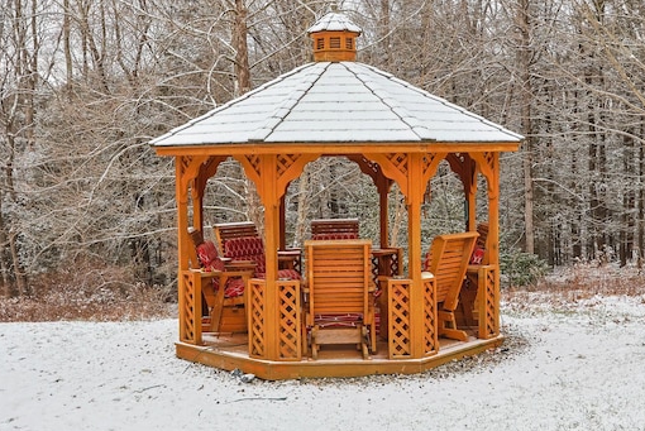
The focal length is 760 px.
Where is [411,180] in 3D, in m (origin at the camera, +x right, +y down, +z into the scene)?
(0.87, -0.35, 7.41)

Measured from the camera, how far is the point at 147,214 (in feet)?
47.4

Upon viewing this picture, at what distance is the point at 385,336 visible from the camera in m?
8.29

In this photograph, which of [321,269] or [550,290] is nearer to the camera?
[321,269]

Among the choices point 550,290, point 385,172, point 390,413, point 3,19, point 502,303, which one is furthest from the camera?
point 3,19

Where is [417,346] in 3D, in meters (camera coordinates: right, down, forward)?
(0.95, 1.30, 7.53)

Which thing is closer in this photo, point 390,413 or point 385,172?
point 390,413

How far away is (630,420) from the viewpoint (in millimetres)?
5657

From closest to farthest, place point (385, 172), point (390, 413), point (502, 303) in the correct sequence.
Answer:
1. point (390, 413)
2. point (385, 172)
3. point (502, 303)

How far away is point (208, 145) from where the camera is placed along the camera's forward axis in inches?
297

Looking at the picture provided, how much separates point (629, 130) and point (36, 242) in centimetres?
1657

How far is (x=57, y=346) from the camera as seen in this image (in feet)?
30.0

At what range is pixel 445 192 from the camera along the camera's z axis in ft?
63.6

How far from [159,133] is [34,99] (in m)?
7.53

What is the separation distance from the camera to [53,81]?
20.7 m

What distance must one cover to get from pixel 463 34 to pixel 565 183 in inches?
313

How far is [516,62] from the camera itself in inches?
773

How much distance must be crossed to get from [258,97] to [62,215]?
8553 mm

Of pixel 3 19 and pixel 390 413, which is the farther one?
pixel 3 19

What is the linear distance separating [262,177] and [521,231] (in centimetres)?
1732

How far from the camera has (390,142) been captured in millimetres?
7106

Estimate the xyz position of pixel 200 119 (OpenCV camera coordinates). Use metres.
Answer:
(-1.39, -1.09, 8.61)

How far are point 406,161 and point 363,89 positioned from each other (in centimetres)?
121
